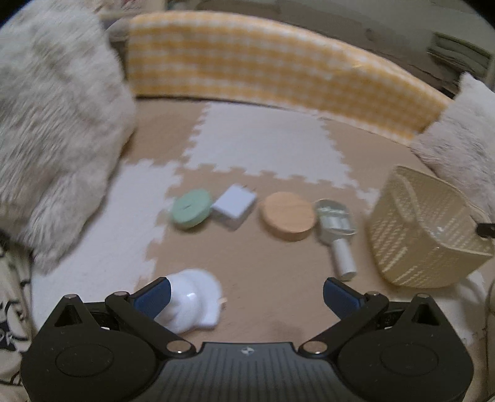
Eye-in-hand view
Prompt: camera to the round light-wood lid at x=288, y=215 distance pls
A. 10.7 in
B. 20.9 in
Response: A

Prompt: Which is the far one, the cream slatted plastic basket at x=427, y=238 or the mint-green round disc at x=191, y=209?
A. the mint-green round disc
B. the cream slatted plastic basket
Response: A

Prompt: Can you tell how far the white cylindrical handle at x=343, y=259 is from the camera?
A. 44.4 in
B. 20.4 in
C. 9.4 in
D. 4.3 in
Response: C

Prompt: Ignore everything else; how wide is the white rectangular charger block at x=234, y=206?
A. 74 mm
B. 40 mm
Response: B

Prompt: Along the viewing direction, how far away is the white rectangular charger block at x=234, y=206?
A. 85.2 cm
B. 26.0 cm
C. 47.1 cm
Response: B

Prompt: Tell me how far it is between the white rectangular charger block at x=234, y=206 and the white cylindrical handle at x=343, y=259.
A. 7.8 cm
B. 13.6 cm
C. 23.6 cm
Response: B

